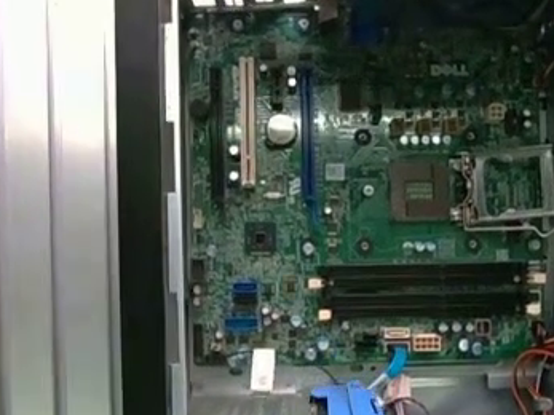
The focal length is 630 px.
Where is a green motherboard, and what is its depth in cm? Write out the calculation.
Pixel: (375, 187)
Opposite edges: (370, 49), (374, 362)
Size in pixels = √((374 - 370)² + (362 - 49)²) = 313 px
Real size ≈ 21.6 cm
Depth = focal length · real size / size in pixels = 630 · 21.6 / 313 = 43.5 cm
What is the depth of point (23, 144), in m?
0.444
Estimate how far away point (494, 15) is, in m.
0.376
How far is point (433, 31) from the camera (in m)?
0.437
